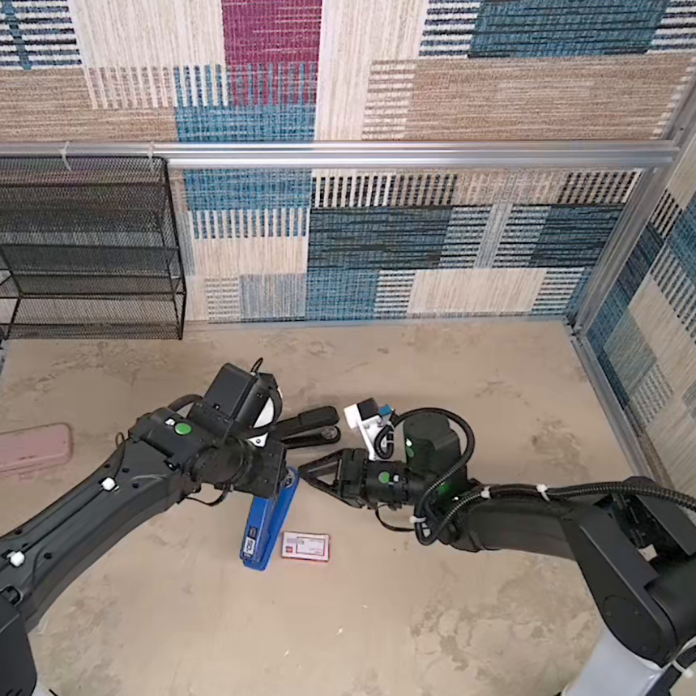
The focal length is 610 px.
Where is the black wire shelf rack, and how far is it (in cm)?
(59, 248), 113.1 cm
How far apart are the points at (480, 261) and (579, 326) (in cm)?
27.3
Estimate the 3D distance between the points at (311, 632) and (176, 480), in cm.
42.2
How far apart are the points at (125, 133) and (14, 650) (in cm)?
78.3
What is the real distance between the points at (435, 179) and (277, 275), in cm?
33.5
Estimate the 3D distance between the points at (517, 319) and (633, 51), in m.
0.532
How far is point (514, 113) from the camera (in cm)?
95.7
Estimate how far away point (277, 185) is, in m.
1.048
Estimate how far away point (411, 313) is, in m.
1.286
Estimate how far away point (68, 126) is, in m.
0.947
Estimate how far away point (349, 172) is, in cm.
102.6
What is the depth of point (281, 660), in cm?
83.3
